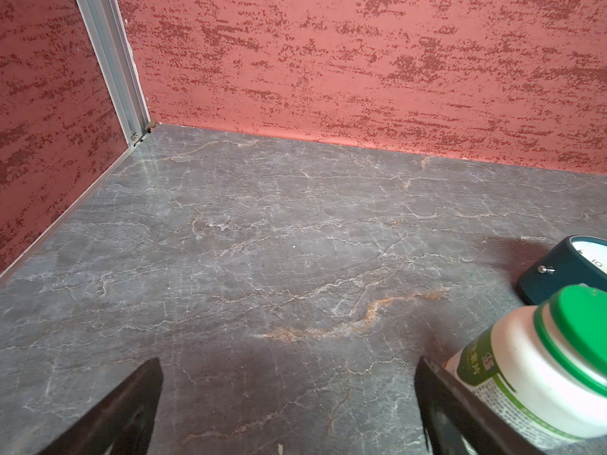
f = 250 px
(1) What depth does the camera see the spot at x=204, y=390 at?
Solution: About 16.5 cm from the camera.
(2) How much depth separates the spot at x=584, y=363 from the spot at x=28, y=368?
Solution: 5.5 cm behind.
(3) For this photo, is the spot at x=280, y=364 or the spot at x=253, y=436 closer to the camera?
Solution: the spot at x=253, y=436
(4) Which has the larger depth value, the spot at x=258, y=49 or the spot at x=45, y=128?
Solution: The more distant is the spot at x=258, y=49.
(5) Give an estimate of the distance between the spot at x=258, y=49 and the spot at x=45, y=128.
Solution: Close to 28.0 cm.
